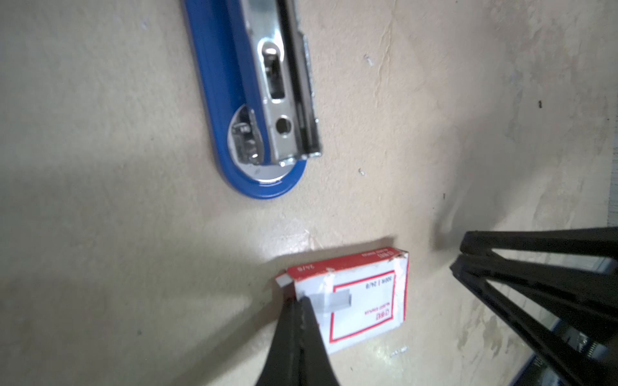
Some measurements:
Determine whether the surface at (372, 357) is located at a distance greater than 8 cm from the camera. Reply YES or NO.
YES
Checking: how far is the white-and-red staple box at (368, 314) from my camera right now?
4.3 in or so.
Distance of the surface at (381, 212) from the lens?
Depth: 4.9 in.
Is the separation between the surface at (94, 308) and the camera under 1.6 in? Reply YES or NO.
NO
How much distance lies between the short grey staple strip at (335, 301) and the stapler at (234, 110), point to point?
Looks like 3.5 in.
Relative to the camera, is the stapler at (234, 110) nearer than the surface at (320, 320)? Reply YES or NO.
YES
